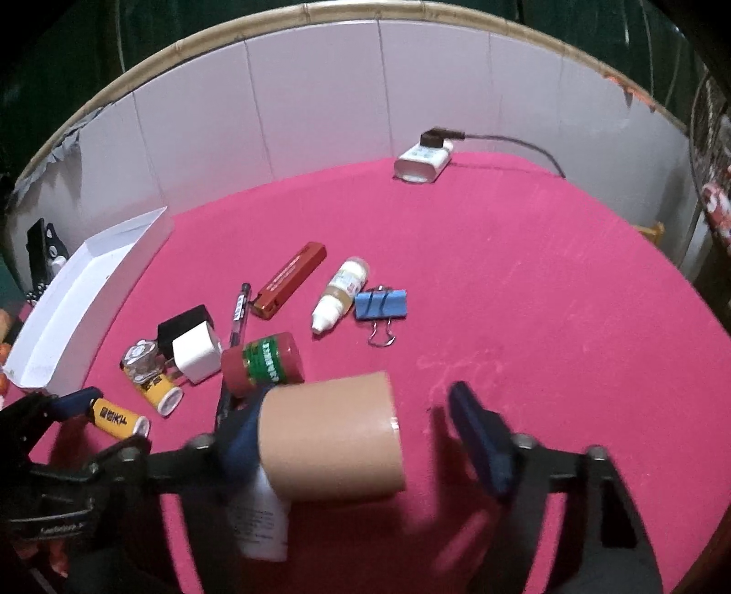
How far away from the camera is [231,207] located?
348 mm

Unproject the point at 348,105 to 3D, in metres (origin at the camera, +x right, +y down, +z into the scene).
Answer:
(-0.022, -0.301, 0.338)

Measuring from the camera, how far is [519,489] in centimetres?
5.1

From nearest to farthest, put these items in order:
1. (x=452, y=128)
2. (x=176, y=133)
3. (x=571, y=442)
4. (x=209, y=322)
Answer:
(x=571, y=442), (x=209, y=322), (x=176, y=133), (x=452, y=128)

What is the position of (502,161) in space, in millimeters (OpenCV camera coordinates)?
(227, -239, 372)

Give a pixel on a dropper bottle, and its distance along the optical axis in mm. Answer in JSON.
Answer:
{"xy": [340, 292], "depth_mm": 176}

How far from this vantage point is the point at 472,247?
221mm

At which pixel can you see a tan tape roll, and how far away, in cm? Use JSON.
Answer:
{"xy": [333, 438], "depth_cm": 8.4}

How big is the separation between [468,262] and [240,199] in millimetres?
334

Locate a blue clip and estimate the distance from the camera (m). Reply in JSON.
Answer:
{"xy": [381, 303], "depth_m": 0.171}

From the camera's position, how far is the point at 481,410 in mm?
91

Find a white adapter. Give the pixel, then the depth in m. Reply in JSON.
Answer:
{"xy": [422, 160], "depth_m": 0.309}

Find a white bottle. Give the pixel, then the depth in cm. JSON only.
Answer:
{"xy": [260, 516], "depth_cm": 7.5}

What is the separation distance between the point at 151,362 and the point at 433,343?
0.184m

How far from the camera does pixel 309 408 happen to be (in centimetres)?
9.2

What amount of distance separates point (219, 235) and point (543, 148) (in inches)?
23.89

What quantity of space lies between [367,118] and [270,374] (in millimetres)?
397

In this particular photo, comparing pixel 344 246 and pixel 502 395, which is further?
pixel 344 246

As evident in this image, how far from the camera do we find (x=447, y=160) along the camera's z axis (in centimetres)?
35.3

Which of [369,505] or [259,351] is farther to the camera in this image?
[259,351]

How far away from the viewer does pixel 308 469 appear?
8.2 centimetres

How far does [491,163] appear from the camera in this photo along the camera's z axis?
364mm
